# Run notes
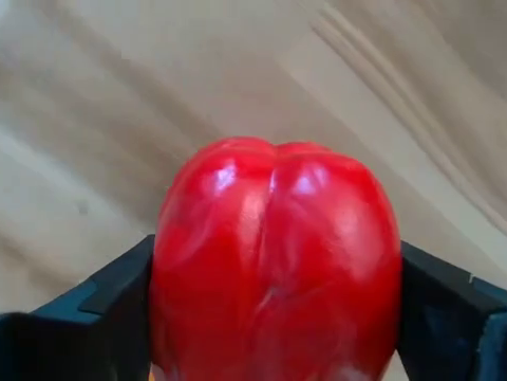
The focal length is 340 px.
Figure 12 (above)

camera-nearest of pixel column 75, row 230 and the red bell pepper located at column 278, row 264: the red bell pepper located at column 278, row 264
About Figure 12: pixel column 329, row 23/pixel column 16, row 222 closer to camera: pixel column 329, row 23
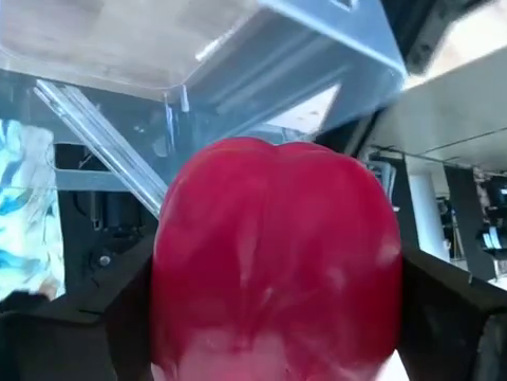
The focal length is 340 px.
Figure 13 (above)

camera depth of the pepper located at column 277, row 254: 7 cm
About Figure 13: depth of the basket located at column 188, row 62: 24 cm
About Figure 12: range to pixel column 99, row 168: 15 cm
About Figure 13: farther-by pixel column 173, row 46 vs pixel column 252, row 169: 14 cm
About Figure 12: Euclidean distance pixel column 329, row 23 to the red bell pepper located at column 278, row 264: 10 cm
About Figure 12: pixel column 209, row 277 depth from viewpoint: 8 cm
